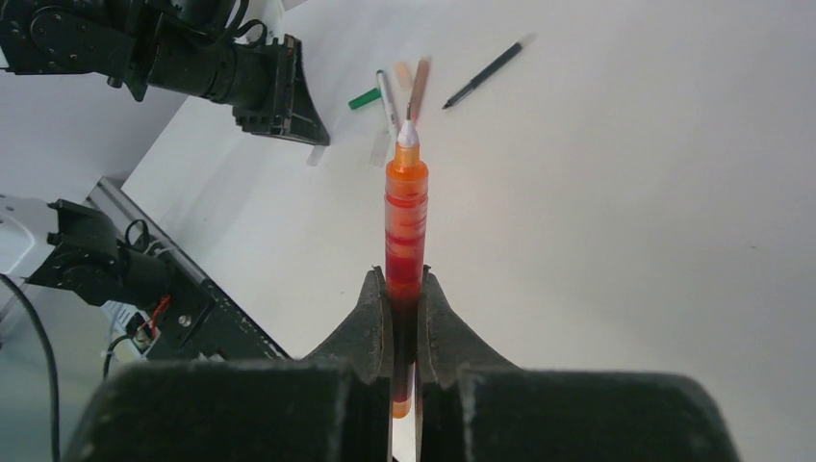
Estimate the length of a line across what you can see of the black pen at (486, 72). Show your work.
Actual size ≈ 12.5 cm
Opposite edges: (443, 109), (533, 34)
Size in pixels = √((533 - 443)² + (109 - 34)²) = 117 px
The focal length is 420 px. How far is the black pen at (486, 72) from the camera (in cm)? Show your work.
Depth = focal length · actual size / size in pixels = 420 · 12.5 / 117 = 44.9 cm
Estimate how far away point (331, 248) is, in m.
0.45
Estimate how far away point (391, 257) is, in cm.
10.4
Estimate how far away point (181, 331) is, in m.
0.48
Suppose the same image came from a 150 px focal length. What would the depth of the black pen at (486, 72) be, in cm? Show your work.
Depth = focal length · actual size / size in pixels = 150 · 12.5 / 117 = 16.0 cm
